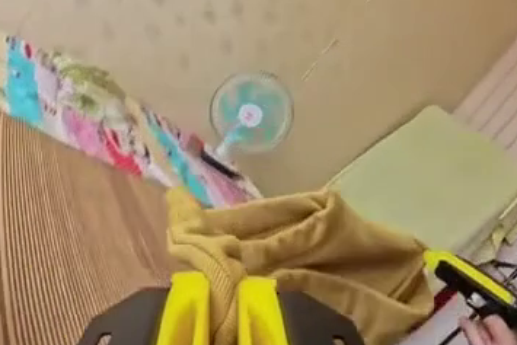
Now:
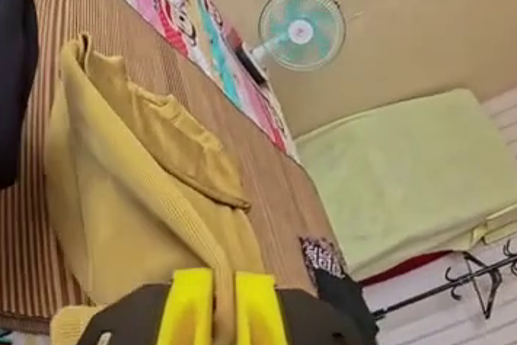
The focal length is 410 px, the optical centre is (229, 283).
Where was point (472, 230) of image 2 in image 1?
[491, 237]
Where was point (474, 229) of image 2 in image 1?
[491, 235]
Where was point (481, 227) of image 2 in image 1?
[498, 230]
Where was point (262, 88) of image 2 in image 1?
[236, 180]
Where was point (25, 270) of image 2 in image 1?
out of view
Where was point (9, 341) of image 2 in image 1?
out of view
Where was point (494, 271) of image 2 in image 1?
out of view
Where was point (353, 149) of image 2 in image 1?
[348, 206]
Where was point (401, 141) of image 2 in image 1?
[390, 181]
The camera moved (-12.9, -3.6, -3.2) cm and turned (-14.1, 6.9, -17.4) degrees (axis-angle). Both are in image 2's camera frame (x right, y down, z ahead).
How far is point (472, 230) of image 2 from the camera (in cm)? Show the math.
Same point in image 1: (491, 237)
Lens distortion: too large to triangulate
Depth by eye ~ 234.3 cm
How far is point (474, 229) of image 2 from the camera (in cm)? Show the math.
Same point in image 1: (491, 235)
Lens distortion: too large to triangulate
Depth by eye ~ 233.0 cm
